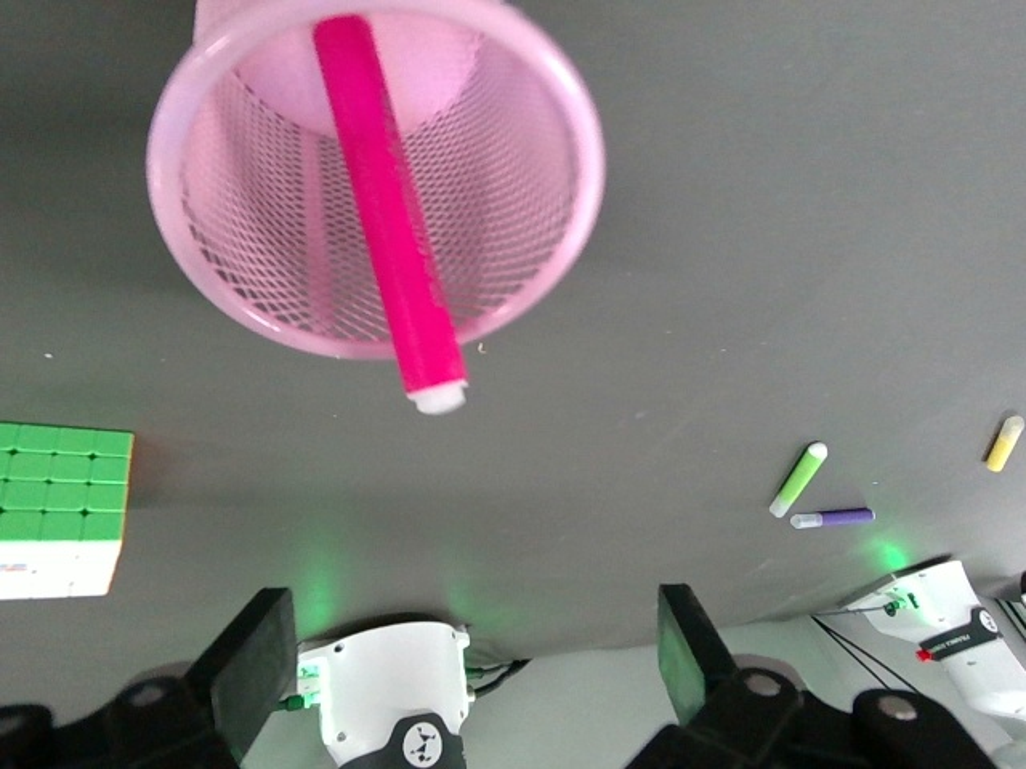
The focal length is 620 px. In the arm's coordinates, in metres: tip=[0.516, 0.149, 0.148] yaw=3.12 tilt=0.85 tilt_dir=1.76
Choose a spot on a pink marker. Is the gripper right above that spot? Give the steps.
Pink marker: at (428, 356)
Going straight down, the gripper lands at: (401, 247)
Offset right in the picture ≈ 0.001 m
Offset up in the picture ≈ 0.055 m, ignoring height (the point only appears below the landing spot because of the viewpoint)
Picture right, in the arm's axes = (cos(yaw), sin(yaw)) = (cos(3.12), sin(3.12)) = (-1.000, 0.022)
Picture up, in the arm's axes = (-sin(yaw), cos(yaw)) = (-0.022, -1.000)
Move = offset right × picture right + offset up × picture up = 0.001 × (-1.000, 0.022) + 0.055 × (-0.022, -1.000) = (-0.002, -0.055) m
New position = tip + move = (0.516, 0.149) + (-0.002, -0.055) = (0.514, 0.094) m
Distance to move = √((-0.002)² + (-0.055)²) = 0.055 m
Lined up (within 0.02 m)? 0.055 ≥ 0.02, so no
